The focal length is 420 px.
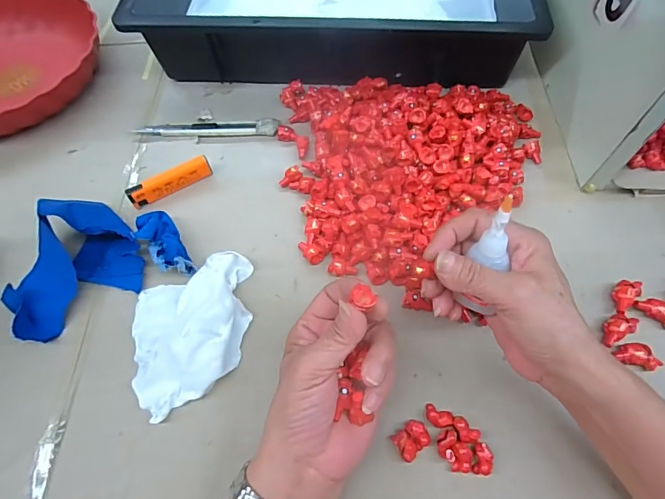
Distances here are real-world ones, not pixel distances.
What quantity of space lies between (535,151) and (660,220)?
13.5cm

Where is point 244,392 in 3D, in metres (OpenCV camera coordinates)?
(-0.068, 0.112, 0.346)

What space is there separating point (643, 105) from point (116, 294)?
0.472 meters

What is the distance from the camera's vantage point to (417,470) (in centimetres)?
31.8

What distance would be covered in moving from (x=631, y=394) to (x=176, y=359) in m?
0.307

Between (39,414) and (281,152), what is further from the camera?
(281,152)

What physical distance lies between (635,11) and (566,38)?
11.2 centimetres

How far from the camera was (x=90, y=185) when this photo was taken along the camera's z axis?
0.442 metres

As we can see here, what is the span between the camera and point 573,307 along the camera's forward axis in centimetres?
24.5

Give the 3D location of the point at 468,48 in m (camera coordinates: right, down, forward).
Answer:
(0.152, -0.224, 0.435)

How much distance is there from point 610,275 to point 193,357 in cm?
36.7

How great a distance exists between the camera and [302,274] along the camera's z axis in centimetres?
38.6

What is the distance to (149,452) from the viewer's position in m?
0.325

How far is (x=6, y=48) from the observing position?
56.2 cm

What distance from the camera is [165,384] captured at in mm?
337

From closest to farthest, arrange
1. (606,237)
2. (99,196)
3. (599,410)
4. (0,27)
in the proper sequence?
(599,410)
(606,237)
(99,196)
(0,27)

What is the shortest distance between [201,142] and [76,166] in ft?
0.427

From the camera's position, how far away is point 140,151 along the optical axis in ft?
1.509

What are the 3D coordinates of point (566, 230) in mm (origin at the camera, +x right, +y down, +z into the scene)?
(227, -20, 388)

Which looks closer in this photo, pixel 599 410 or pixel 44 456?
pixel 599 410

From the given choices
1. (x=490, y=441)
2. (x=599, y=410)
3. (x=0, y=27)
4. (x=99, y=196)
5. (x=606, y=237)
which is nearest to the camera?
(x=599, y=410)

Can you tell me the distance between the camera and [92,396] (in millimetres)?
349

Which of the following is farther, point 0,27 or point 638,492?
point 0,27
